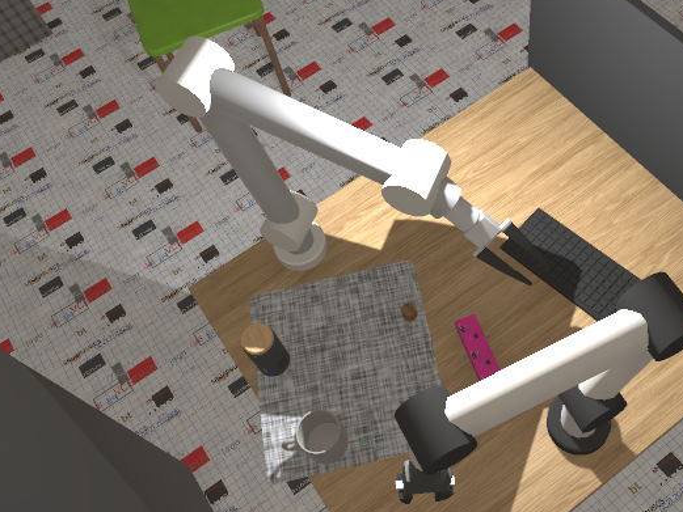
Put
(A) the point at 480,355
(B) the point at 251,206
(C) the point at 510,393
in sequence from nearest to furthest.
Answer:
(C) the point at 510,393, (A) the point at 480,355, (B) the point at 251,206

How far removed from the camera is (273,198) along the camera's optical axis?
4.829 feet

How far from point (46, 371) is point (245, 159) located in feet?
5.361

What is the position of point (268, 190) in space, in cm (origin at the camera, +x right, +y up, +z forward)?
(-13.9, 12.5, 145.0)

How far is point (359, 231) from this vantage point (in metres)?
1.692

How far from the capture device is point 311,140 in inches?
47.64

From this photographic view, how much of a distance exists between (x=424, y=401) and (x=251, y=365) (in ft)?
1.902

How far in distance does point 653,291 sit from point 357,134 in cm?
51.8

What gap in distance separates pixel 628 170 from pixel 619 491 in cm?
101.5

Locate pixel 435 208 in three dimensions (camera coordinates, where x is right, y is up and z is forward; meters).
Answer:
(0.156, 0.078, 1.229)

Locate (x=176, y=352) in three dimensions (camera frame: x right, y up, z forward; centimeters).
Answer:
(-55.3, -32.6, 260.3)

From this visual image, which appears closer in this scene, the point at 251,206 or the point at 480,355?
the point at 480,355

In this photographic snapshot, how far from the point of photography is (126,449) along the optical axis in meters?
1.887

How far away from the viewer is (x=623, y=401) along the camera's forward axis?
3.899 feet

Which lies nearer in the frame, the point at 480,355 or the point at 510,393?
the point at 510,393

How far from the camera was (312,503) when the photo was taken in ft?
7.473

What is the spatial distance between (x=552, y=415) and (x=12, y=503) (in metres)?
0.905

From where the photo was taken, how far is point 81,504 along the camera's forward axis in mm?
1400

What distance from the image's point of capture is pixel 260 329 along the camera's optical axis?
1467 millimetres

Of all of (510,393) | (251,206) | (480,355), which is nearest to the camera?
(510,393)

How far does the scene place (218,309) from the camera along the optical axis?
1663 millimetres

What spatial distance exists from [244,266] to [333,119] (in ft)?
1.901
